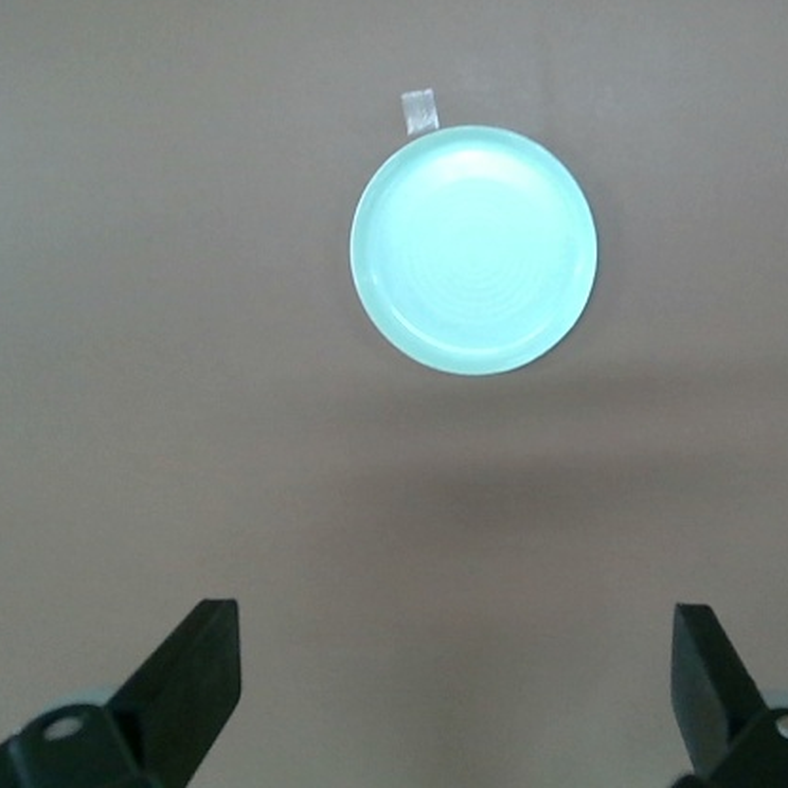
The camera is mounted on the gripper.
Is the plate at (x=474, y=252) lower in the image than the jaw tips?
No.

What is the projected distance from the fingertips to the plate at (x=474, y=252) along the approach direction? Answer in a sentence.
In the pointing direction, the distance still to close between the jaws and the plate at (x=474, y=252) is 40.9cm.

